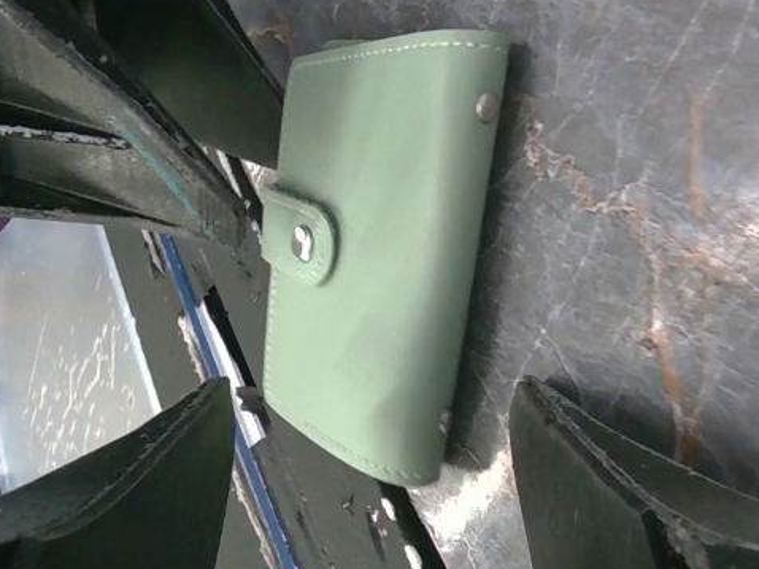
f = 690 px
Question: If we only count the gripper's forward direction, how far is the card holder at [375, 197] from the fingertips?
Answer: roughly 4.5 centimetres

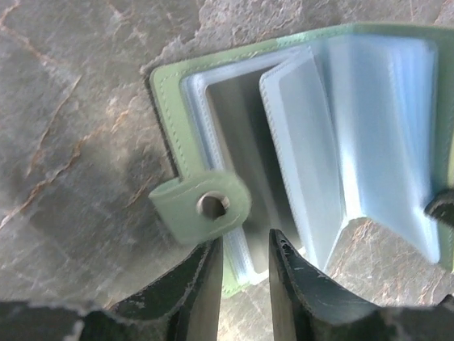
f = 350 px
Question: If we only count the gripper's forward direction, how far is the sage-green folding card holder at [239, 116] from the fingertips?
Answer: roughly 3.3 centimetres

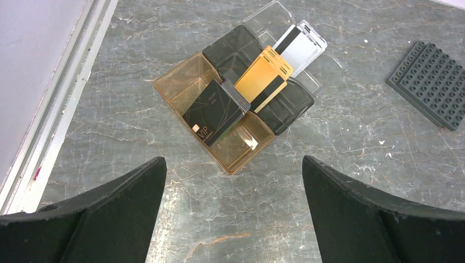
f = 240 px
Question: If we only count the gripper's forward direction, how far is the holder at [268, 23] from the fingertips?
Answer: roughly 35.0 centimetres

